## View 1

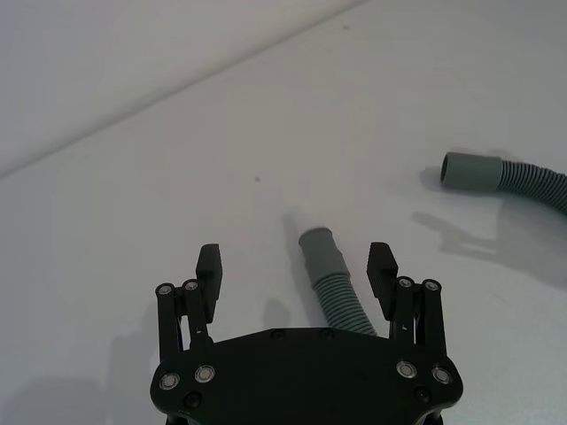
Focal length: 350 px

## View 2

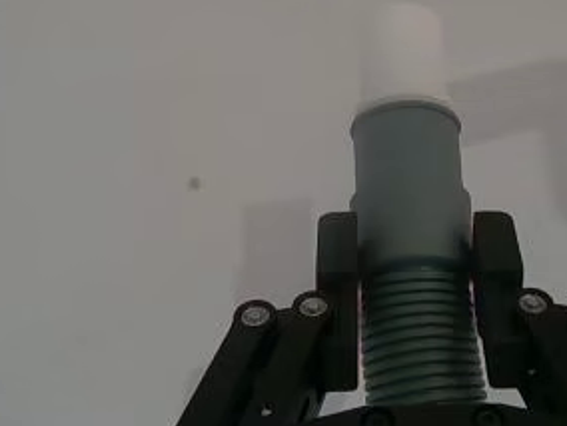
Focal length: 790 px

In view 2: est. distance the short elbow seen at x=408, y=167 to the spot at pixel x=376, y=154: 0.8 centimeters
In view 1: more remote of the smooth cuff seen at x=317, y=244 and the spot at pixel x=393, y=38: the spot at pixel x=393, y=38
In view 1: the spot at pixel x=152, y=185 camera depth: 28.0 centimeters
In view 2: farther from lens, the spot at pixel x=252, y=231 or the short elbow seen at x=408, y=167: the spot at pixel x=252, y=231
